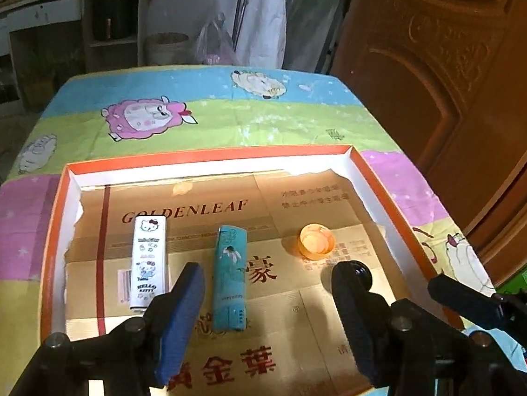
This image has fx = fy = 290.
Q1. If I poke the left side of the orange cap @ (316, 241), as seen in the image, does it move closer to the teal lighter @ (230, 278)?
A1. no

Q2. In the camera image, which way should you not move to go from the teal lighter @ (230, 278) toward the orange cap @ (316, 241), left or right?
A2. left

